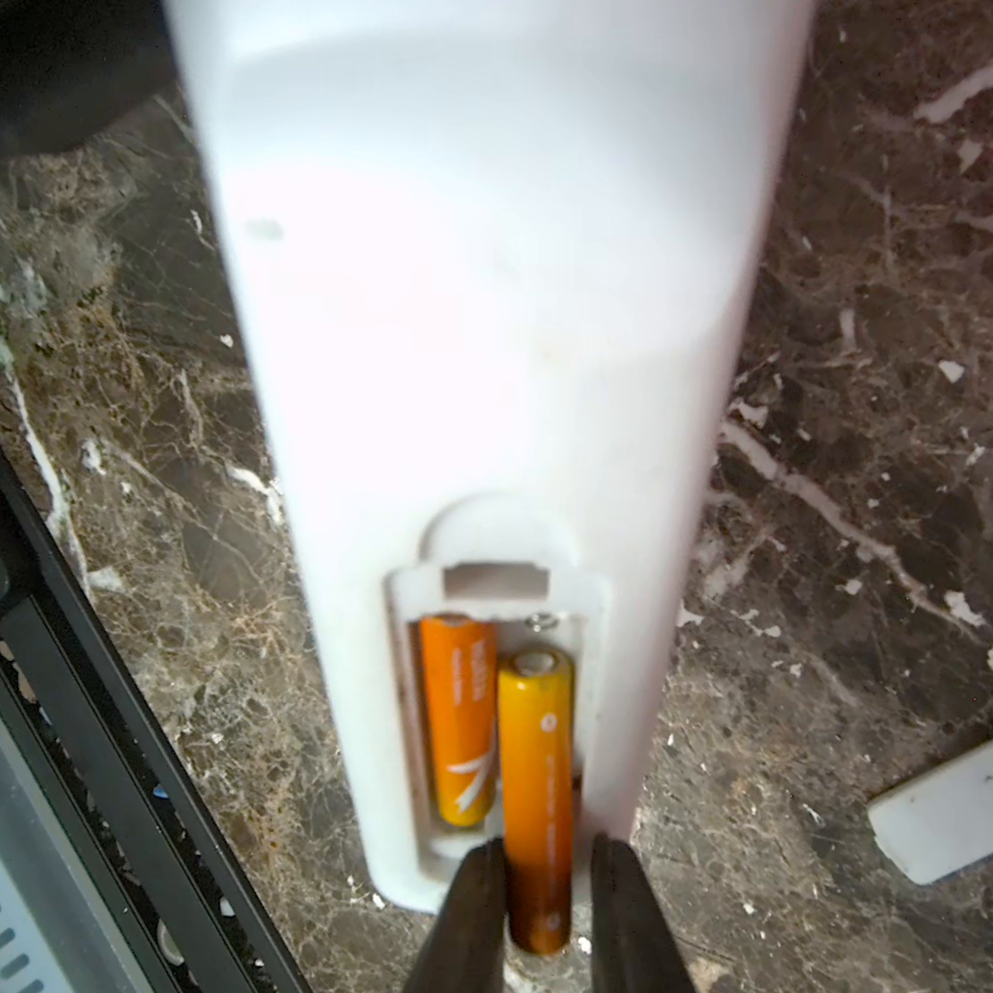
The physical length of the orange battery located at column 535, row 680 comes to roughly 2 inches.
